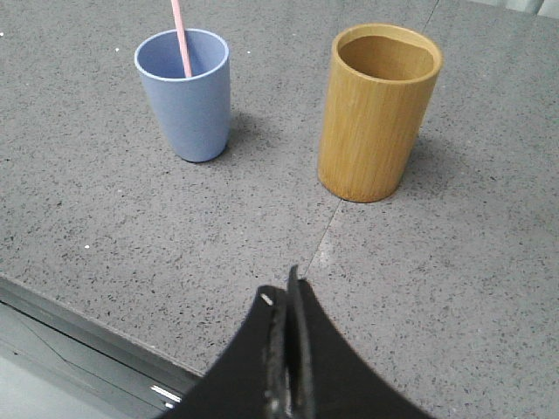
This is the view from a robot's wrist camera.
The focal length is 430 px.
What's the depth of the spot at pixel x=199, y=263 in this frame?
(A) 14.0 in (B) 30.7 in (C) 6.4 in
A

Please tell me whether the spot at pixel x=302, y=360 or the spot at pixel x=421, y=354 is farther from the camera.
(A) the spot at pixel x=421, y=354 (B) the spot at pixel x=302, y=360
A

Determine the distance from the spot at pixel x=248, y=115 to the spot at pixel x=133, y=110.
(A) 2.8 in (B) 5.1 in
B

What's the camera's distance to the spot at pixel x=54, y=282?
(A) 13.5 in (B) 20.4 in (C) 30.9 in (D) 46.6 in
A

